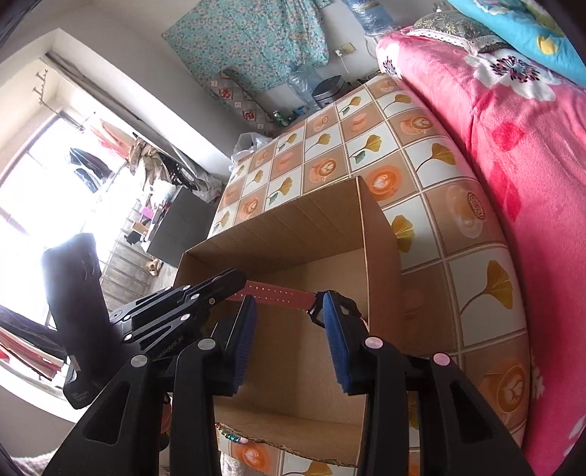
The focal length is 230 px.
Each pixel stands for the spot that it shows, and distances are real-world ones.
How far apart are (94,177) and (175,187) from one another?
1.043 metres

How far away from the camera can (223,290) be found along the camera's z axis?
0.174 meters

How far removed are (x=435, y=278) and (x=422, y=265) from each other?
0.83 inches

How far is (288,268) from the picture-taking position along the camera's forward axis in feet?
1.133

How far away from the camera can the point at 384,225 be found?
0.713ft

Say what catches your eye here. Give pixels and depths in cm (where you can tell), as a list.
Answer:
- pink floral bed (536, 183)
- open brown cardboard box (290, 228): 26.8 cm
- tile-patterned worktop (434, 190): 24.5 cm

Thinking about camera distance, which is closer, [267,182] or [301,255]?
[301,255]

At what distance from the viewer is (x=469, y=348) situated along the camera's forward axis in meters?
0.145

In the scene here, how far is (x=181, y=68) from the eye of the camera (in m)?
1.506

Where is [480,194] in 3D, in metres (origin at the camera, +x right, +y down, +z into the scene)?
(0.229, -0.054, 0.211)

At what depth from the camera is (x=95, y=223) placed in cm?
182.7

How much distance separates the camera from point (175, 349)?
0.116 metres

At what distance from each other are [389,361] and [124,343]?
0.159 meters

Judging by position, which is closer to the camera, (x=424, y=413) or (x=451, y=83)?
(x=424, y=413)

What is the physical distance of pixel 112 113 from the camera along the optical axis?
1230 millimetres

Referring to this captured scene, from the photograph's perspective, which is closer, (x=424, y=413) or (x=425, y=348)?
(x=424, y=413)

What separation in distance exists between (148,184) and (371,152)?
6.620 ft

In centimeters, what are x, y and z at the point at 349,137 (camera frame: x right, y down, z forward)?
(11.3, -19.9, 42.0)
